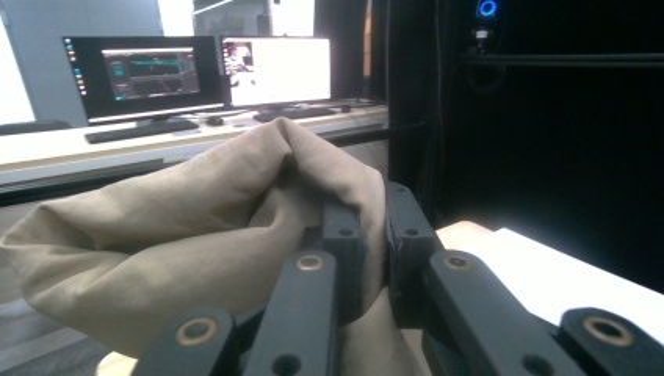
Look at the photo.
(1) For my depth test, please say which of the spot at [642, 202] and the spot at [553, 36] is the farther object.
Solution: The spot at [553, 36]
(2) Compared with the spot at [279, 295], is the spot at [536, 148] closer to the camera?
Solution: No
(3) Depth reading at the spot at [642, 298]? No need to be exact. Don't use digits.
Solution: Fifty-four centimetres
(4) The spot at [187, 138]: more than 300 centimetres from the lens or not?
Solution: No
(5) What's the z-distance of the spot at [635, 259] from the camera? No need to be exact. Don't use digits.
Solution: One hundred seven centimetres
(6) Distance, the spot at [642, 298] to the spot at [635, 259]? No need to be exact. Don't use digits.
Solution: Seventy-one centimetres
